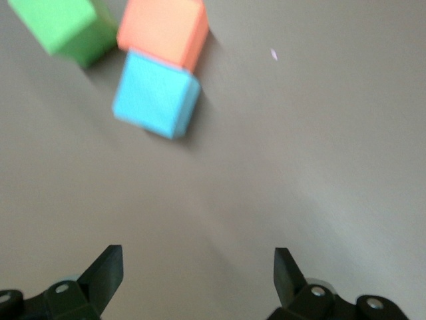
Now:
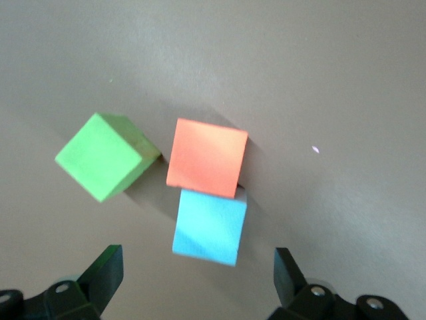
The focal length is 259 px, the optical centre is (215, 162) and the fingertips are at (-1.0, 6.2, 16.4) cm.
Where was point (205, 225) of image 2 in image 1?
[148, 88]
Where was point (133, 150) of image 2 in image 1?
[88, 1]
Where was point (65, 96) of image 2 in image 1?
out of view
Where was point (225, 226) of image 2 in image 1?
[167, 92]
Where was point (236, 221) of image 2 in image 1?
[179, 90]
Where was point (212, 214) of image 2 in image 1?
[156, 79]
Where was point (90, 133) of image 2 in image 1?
out of view
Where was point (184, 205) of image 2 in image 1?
[130, 66]
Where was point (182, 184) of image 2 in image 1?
[130, 41]
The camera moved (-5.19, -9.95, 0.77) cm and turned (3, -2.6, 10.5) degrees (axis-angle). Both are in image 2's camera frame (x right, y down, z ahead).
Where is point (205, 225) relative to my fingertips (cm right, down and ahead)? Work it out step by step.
Match in image 1: (148, 88)
Lens distortion: small
Without the rotation = (148, 88) rotated by (-3, 2.6, -10.5) degrees = (150, 115)
Parallax in y = 115 - 225 = -110 px
Pixels from centre = 115 - 162 = -47 px
Depth = (focal length * move down - pixels from centre * move ahead) / parallax = (259 * (-9.95) - (-47) * 0.77) / (-110) = (-2577.05 - (-36.19)) / (-110) = -2540.86 / (-110) = 23.1 cm
Right of the camera = (x - centre x) * depth / focal length = (205 - 215) * 23.1 / 259 = -0.9 cm
Down from the camera = (y - centre y) * depth / focal length = (225 - 162) * 23.1 / 259 = 5.6 cm
From the fingertips = (right, down, depth) - fingertips = (-0.9, 5.6, 23.1) - (-1.0, 6.2, 16.4) = (0.1, -0.6, 6.7) cm
Is that point where the fingertips would close? no
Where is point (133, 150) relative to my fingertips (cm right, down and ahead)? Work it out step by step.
Match in image 1: (88, 1)
Lens distortion: small
Without the rotation = (88, 1) rotated by (-3, 2.6, -10.5) degrees = (81, 46)
Parallax in y = 46 - 150 = -104 px
Pixels from centre = 46 - 162 = -116 px
Depth = (focal length * move down - pixels from centre * move ahead) / parallax = (259 * (-9.95) - (-116) * 0.77) / (-104) = (-2577.05 - (-89.32)) / (-104) = -2487.73 / (-104) = 23.9 cm
Right of the camera = (x - centre x) * depth / focal length = (133 - 215) * 23.9 / 259 = -7.6 cm
Down from the camera = (y - centre y) * depth / focal length = (150 - 162) * 23.9 / 259 = -1.1 cm
From the fingertips = (right, down, depth) - fingertips = (-7.6, -1.1, 23.9) - (-1.0, 6.2, 16.4) = (-6.6, -7.3, 7.5) cm
Is that point where the fingertips would close? no
